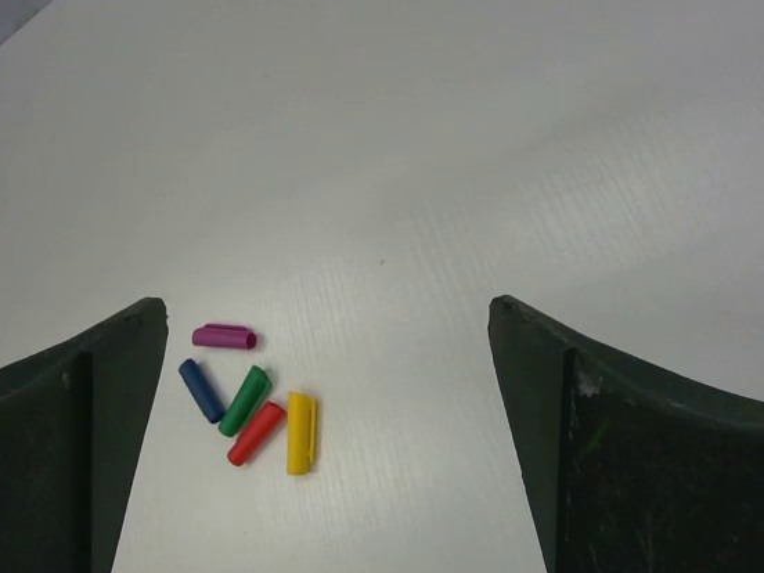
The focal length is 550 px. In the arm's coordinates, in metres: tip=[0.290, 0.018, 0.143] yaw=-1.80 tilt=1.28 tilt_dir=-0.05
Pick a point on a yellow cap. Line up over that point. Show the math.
Yellow cap: at (301, 406)
Spot straight below the gripper: (470, 361)
Gap right in the picture: about -0.088 m
Gap up in the picture: about -0.018 m
Picture right, in the arm's axes = (cos(yaw), sin(yaw)) = (cos(-1.80), sin(-1.80)) = (-0.227, -0.974)
Picture up, in the arm's axes = (-sin(yaw), cos(yaw)) = (0.974, -0.227)
Move = gap right * picture right + gap up * picture up = -0.088 * (-0.227, -0.974) + (-0.018) * (0.974, -0.227) = (0.002, 0.090) m
Goal = tip + move = (0.290, 0.018) + (0.002, 0.090) = (0.292, 0.108) m
Length of the move = sqrt(0.002^2 + 0.090^2) = 0.090 m
Already lined up (within 0.02 m)? 0.090 >= 0.02, so no
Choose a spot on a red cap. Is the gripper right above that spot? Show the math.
Red cap: at (270, 415)
Spot straight below the gripper: (470, 361)
Gap right in the picture: about -0.108 m
Gap up in the picture: about -0.022 m
Picture right, in the arm's axes = (cos(yaw), sin(yaw)) = (cos(-1.80), sin(-1.80)) = (-0.227, -0.974)
Picture up, in the arm's axes = (-sin(yaw), cos(yaw)) = (0.974, -0.227)
Move = gap right * picture right + gap up * picture up = -0.108 * (-0.227, -0.974) + (-0.022) * (0.974, -0.227) = (0.003, 0.110) m
Goal = tip + move = (0.290, 0.018) + (0.003, 0.110) = (0.293, 0.128) m
Length of the move = sqrt(0.003^2 + 0.110^2) = 0.110 m
Lined up (within 0.02 m)? 0.110 >= 0.02, so no
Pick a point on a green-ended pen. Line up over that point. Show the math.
Green-ended pen: at (255, 389)
Spot straight below the gripper: (470, 361)
Gap right in the picture: about -0.119 m
Gap up in the picture: about -0.007 m
Picture right, in the arm's axes = (cos(yaw), sin(yaw)) = (cos(-1.80), sin(-1.80)) = (-0.227, -0.974)
Picture up, in the arm's axes = (-sin(yaw), cos(yaw)) = (0.974, -0.227)
Move = gap right * picture right + gap up * picture up = -0.119 * (-0.227, -0.974) + (-0.007) * (0.974, -0.227) = (0.020, 0.117) m
Goal = tip + move = (0.290, 0.018) + (0.020, 0.117) = (0.310, 0.135) m
Length of the move = sqrt(0.020^2 + 0.117^2) = 0.119 m
Already lined up (within 0.02 m)? 0.119 >= 0.02, so no
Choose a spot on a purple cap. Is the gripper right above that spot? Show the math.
Purple cap: at (233, 337)
Spot straight below the gripper: (470, 361)
Gap right in the picture: about -0.136 m
Gap up in the picture: about 0.023 m
Picture right, in the arm's axes = (cos(yaw), sin(yaw)) = (cos(-1.80), sin(-1.80)) = (-0.227, -0.974)
Picture up, in the arm's axes = (-sin(yaw), cos(yaw)) = (0.974, -0.227)
Move = gap right * picture right + gap up * picture up = -0.136 * (-0.227, -0.974) + 0.023 * (0.974, -0.227) = (0.053, 0.127) m
Goal = tip + move = (0.290, 0.018) + (0.053, 0.127) = (0.343, 0.145) m
Length of the move = sqrt(0.053^2 + 0.127^2) = 0.138 m
Lined up (within 0.02 m)? 0.138 >= 0.02, so no
